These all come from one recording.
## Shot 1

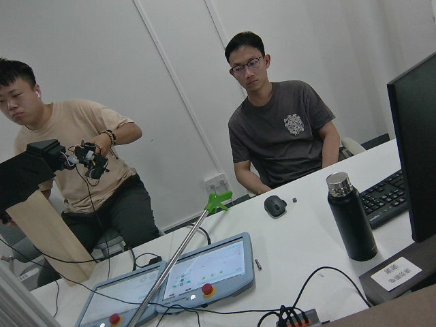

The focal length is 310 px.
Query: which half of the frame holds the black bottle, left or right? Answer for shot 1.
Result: right
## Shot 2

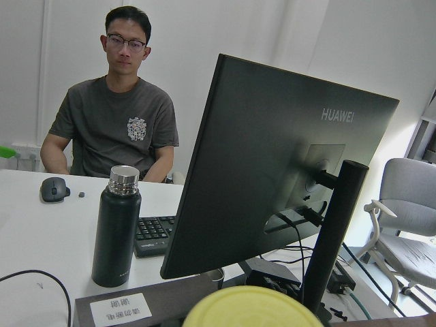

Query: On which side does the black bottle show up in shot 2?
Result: left
